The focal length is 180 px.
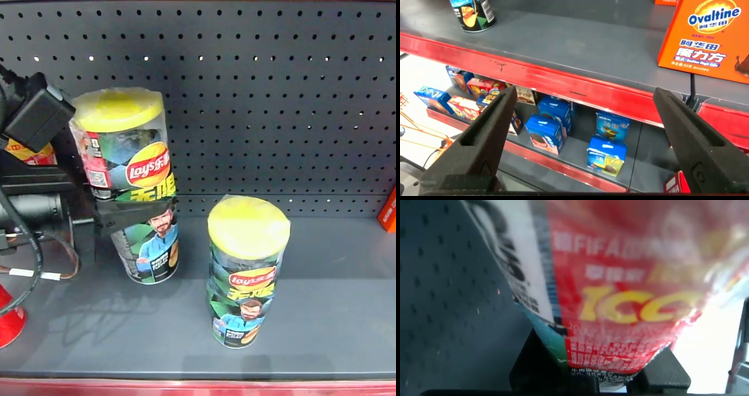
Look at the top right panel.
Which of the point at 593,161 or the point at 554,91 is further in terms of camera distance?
the point at 593,161

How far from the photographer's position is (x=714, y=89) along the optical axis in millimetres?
213

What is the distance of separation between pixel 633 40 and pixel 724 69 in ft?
0.423

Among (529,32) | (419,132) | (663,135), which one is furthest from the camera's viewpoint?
(419,132)

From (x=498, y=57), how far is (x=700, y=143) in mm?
286

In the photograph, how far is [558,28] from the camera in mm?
331

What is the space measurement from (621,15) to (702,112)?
23.2cm

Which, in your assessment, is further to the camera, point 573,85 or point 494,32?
point 494,32

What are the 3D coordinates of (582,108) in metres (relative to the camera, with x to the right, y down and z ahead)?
(0.034, 0.043, 0.712)

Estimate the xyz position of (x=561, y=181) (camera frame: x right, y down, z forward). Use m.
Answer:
(-0.040, 0.278, 0.593)

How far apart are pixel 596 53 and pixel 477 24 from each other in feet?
0.751

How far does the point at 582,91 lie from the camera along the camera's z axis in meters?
0.258

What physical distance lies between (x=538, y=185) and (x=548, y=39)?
490mm

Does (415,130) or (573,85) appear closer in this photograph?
(573,85)

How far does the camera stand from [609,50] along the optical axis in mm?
277

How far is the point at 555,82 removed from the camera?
268mm

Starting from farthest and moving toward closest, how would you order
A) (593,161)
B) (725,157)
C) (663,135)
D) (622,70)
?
(663,135) → (593,161) → (622,70) → (725,157)

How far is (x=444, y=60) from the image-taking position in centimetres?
34.0

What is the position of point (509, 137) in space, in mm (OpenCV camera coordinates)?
(-229, 142, 638)

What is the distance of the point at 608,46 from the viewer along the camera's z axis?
28.3 cm

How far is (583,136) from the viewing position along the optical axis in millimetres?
640

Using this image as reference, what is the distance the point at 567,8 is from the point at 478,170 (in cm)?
38.3

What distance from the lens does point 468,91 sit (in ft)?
2.592
